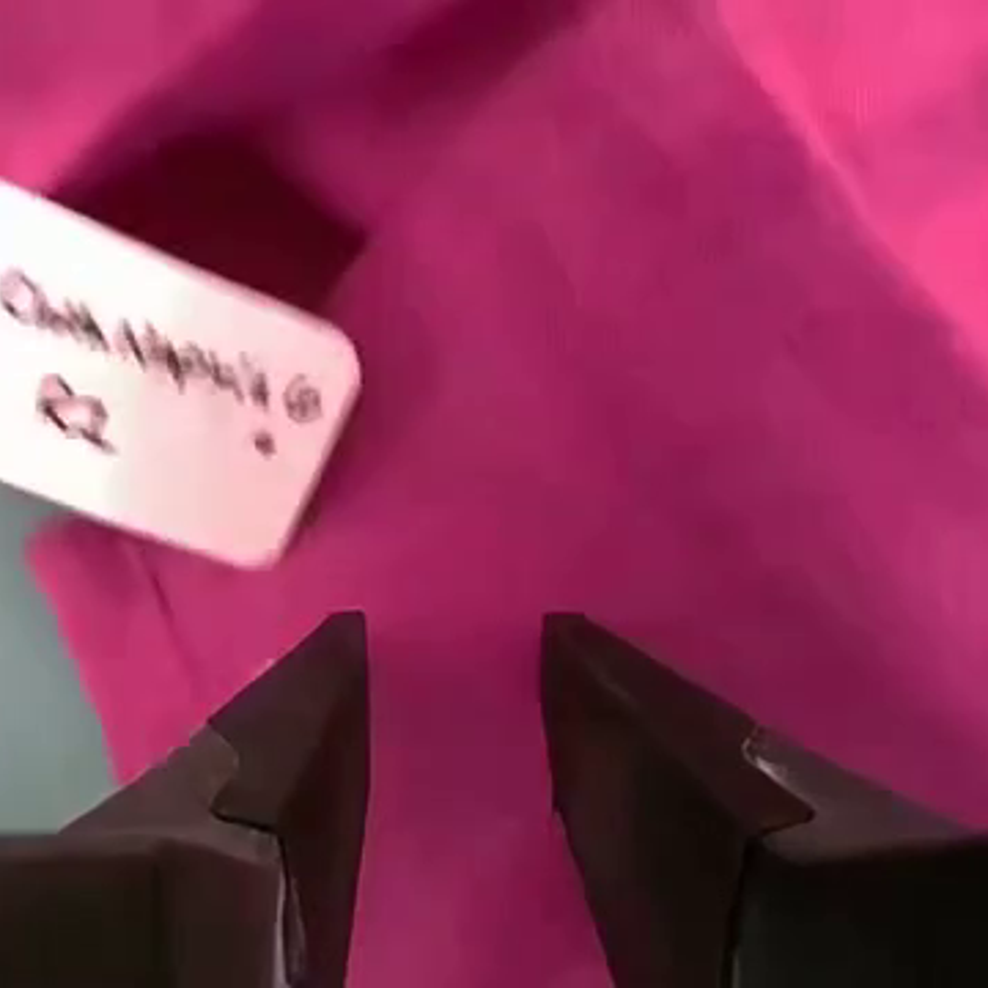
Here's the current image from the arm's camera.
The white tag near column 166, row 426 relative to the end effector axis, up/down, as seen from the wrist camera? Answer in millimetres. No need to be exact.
Up: 27 millimeters
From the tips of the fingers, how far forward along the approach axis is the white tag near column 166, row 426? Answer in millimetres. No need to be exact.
About 7 millimeters
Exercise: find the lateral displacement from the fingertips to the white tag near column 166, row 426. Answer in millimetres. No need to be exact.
Left: 35 millimeters
